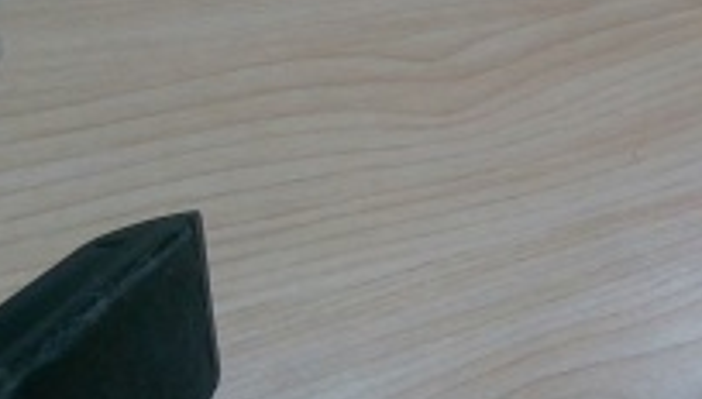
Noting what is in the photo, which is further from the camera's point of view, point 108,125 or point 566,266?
point 108,125

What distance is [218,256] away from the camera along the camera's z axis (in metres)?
0.171

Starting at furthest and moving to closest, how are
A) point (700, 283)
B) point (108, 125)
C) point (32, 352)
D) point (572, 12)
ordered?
point (572, 12) > point (108, 125) > point (700, 283) > point (32, 352)

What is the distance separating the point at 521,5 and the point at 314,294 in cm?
13.0

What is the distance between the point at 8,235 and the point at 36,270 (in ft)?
0.045

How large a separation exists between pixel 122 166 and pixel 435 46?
9.3 centimetres

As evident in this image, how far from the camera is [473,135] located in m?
0.194

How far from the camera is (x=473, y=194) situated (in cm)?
17.8

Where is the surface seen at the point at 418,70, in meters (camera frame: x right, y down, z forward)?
(0.020, -0.037, 0.216)

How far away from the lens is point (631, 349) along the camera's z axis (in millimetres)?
142

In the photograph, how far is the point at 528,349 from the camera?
145 millimetres

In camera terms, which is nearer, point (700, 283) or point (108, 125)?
point (700, 283)

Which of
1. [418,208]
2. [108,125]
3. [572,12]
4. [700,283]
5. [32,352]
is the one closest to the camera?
[32,352]

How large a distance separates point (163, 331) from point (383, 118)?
0.128 m

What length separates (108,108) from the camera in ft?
0.699

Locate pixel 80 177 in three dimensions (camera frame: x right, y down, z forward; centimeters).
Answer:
(-6.2, -0.5, 19.4)

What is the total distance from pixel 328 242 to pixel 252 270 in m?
0.017

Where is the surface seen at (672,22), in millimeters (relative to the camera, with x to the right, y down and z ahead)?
(103, -58, 227)

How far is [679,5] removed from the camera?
23.4 cm

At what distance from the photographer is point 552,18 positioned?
0.233 meters

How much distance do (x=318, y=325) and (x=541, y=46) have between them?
0.383 ft

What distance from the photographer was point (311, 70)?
0.721 ft

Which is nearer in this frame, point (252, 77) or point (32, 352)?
point (32, 352)
